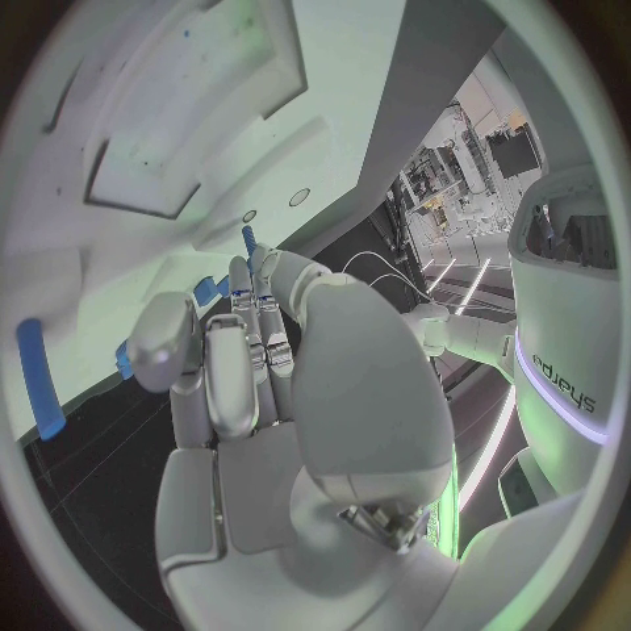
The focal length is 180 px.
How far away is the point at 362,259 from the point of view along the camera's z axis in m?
0.64

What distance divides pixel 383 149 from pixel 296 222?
13.3 cm

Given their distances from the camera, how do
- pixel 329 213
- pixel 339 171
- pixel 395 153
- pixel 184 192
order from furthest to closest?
pixel 329 213, pixel 395 153, pixel 339 171, pixel 184 192

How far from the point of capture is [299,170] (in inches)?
4.50

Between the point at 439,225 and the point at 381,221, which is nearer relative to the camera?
the point at 381,221

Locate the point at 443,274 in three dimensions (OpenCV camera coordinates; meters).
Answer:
(3.163, -0.764, 3.419)

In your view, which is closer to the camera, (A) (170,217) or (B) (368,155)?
(A) (170,217)

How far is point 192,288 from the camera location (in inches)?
6.22

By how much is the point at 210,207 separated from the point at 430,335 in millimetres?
511

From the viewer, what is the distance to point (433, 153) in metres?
2.25

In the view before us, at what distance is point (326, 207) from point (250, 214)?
0.15 meters

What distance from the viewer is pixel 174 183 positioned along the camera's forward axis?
0.143ft

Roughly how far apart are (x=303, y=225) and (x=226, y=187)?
179 millimetres

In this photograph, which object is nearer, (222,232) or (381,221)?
(222,232)

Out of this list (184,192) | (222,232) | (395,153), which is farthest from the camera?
(395,153)

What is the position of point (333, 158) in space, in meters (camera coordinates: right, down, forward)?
(0.021, -0.107, 0.128)

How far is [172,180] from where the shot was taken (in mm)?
42

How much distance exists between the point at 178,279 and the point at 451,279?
4623 mm

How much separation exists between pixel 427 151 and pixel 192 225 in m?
3.99

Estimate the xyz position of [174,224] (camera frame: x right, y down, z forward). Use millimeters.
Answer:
(-76, -41, 78)

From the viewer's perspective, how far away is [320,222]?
0.30m

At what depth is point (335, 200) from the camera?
0.24 m

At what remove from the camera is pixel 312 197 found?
0.17 m
